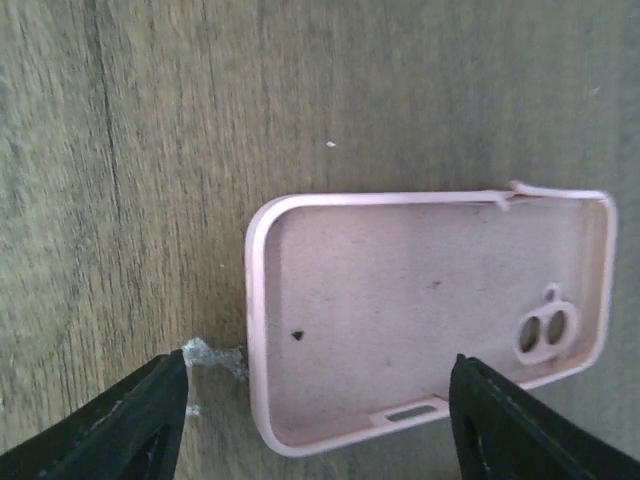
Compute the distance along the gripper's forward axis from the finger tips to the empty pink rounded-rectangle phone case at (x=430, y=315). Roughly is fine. 5 cm
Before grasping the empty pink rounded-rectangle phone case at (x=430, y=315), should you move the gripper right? Yes
